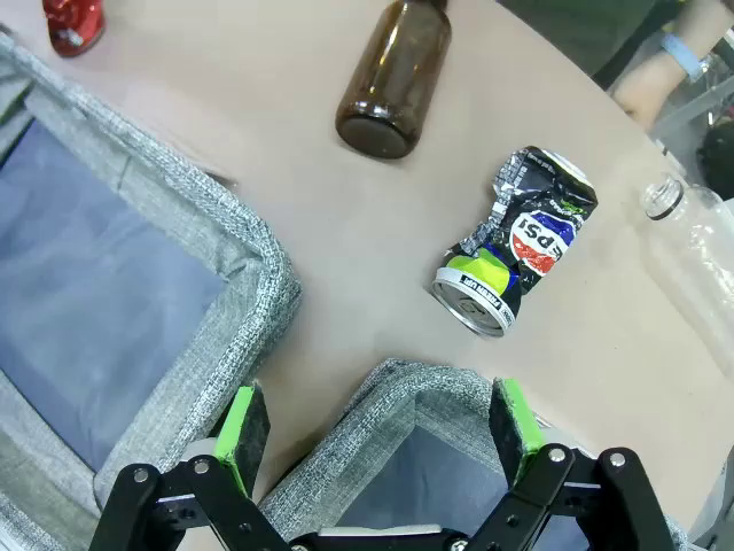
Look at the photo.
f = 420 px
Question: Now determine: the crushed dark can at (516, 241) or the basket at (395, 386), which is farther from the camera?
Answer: The crushed dark can.

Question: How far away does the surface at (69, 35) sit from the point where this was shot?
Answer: 0.236 metres.

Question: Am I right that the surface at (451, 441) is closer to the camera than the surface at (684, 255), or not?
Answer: Yes.

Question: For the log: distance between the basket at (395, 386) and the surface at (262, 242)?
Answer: 0.084 metres.

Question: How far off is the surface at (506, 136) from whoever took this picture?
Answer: 0.298 metres.

